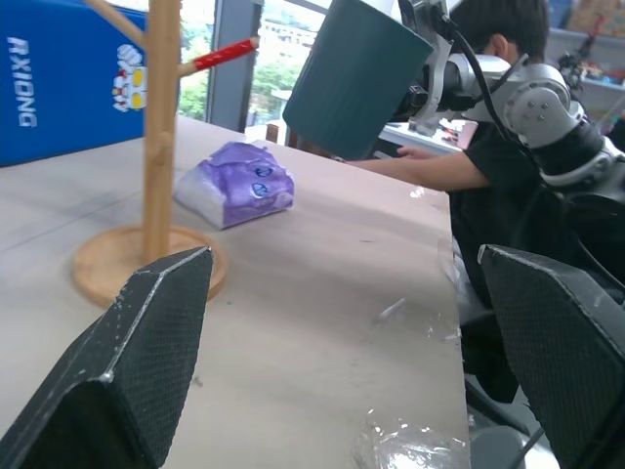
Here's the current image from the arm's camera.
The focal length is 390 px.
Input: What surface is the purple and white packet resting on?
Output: A light-coloured tabletop
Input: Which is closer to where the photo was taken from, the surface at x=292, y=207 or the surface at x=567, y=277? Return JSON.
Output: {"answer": "surface at x=567, y=277"}
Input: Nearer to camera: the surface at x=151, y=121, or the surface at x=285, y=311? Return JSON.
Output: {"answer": "surface at x=151, y=121"}
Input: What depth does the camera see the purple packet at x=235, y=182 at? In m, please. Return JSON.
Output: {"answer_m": 0.419}
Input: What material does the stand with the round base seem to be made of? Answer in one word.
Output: Wood
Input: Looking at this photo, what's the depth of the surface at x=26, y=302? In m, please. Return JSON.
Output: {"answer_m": 0.262}
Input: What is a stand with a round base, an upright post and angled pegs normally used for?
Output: It is normally used for hanging things such as mugs.
